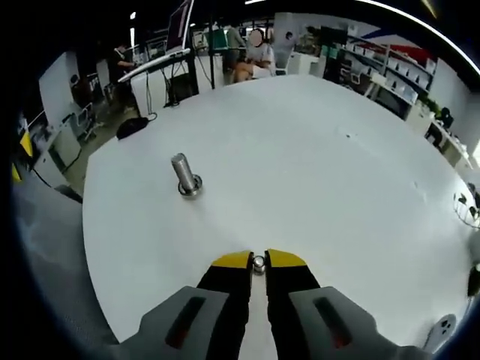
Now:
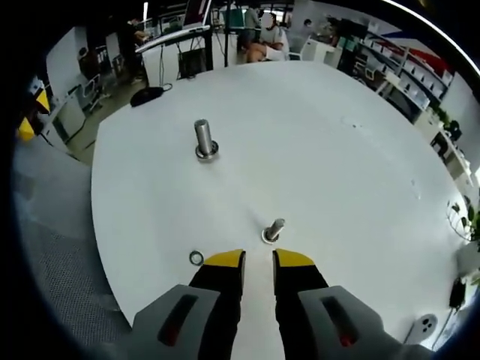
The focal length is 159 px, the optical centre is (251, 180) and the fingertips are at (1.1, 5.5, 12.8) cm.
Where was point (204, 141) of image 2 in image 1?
[184, 177]
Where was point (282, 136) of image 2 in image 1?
[272, 160]
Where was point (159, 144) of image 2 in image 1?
[143, 180]
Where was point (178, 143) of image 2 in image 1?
[161, 179]
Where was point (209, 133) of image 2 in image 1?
[189, 168]
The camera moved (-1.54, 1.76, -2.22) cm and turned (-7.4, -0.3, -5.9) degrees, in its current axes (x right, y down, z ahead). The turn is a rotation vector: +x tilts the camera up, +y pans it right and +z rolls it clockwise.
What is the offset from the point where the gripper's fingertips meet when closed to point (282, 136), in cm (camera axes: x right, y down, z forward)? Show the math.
In image 1: (272, 160)
Lens distortion: small
With the camera's turn undone = (272, 160) rotated by (7.4, 0.3, 5.9) degrees = (276, 141)
Disparity in x = 276 - 282 = -6 px, too small to triangulate
Depth ≈ 27.4 cm
Right of the camera ≈ 5.5 cm
Down from the camera ≈ -7.8 cm
From the fingertips = (right, down, depth) - fingertips = (5.5, -7.8, 27.4) - (1.1, 5.5, 12.8) = (4.4, -13.3, 14.6) cm
Between the fingers? no
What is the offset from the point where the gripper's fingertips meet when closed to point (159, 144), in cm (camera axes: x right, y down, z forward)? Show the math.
In image 1: (143, 180)
Lens distortion: too large to triangulate
Depth ≈ 25.0 cm
Right of the camera ≈ -16.8 cm
Down from the camera ≈ -6.6 cm
From the fingertips = (right, down, depth) - fingertips = (-16.8, -6.6, 25.0) - (1.1, 5.5, 12.8) = (-17.9, -12.1, 12.2) cm
Between the fingers? no
